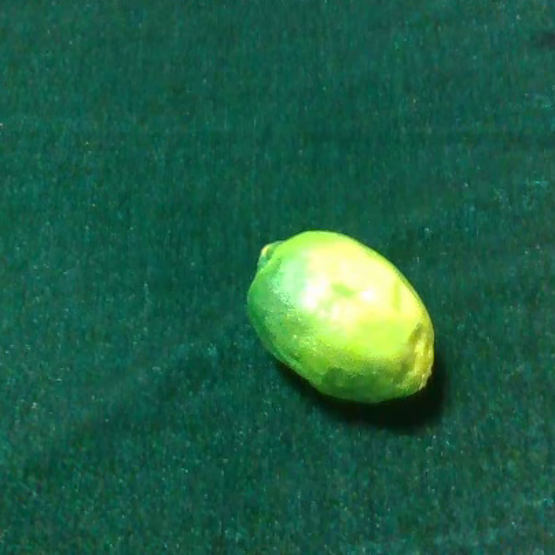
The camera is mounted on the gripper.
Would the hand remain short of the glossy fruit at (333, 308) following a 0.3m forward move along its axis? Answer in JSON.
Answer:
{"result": false}
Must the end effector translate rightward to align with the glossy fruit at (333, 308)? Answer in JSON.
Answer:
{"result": true}
